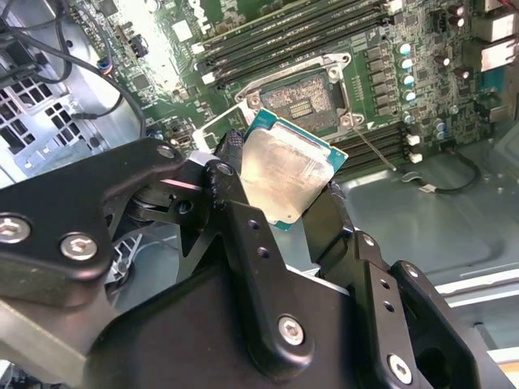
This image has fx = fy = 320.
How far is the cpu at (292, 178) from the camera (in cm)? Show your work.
Physical size ~ 4.1 cm
Edge pixels: (243, 151), (319, 194)
Size in the image = sqrt((319 - 243)**2 + (194 - 151)**2) = 87 px
Depth = focal length * physical size / size in the image = 320 * 4.1 / 87 = 15.1 cm
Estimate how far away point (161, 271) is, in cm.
33.2
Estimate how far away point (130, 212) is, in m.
0.099
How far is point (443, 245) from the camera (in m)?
0.237
